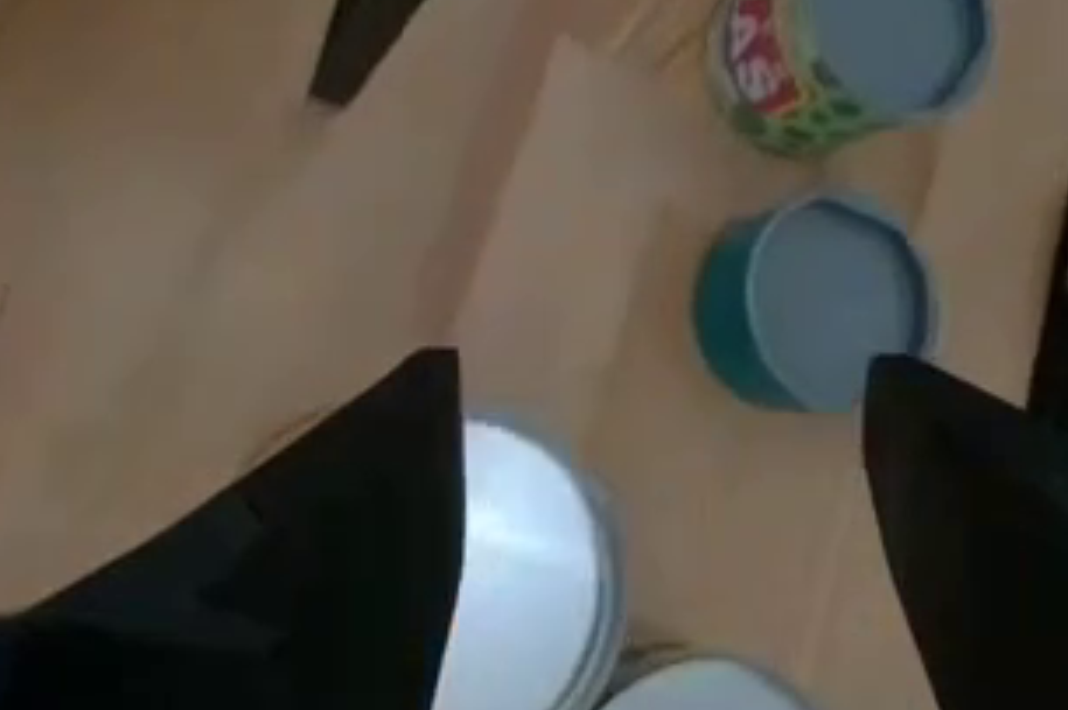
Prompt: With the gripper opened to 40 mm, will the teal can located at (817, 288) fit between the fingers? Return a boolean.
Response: False

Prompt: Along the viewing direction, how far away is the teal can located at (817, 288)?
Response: 331 mm

